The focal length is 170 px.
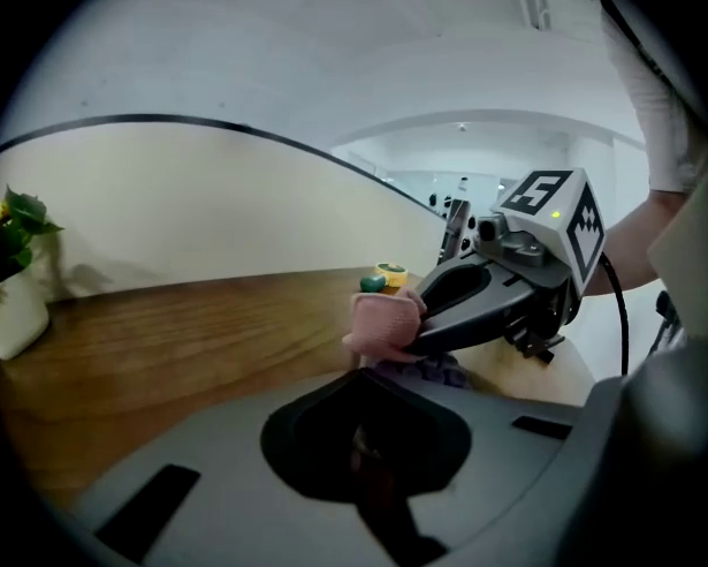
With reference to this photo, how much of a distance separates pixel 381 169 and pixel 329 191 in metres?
4.29

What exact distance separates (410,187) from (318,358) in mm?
4332

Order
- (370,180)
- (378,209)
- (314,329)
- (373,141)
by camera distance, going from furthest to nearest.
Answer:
(373,141) > (378,209) > (370,180) > (314,329)

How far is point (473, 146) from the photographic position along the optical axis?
236.3 centimetres

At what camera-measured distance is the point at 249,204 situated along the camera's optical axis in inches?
10.56

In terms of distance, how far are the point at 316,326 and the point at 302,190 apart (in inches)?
11.02

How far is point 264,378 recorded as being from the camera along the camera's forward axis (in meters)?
0.12

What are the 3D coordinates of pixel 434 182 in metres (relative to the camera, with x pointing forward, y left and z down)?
(3.229, -1.723, -2.174)

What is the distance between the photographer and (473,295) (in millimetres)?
114

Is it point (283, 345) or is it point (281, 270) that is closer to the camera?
point (283, 345)

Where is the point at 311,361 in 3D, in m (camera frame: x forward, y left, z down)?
(0.155, 0.041, 0.074)

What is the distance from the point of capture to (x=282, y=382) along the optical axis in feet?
0.41

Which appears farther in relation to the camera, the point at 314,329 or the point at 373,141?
the point at 373,141

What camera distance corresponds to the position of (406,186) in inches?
143.50

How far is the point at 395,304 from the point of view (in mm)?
110

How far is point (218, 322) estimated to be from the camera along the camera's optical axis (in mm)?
171

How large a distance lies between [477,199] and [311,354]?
384.0 centimetres

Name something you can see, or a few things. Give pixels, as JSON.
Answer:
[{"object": "sunflower pot", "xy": [15, 315]}]
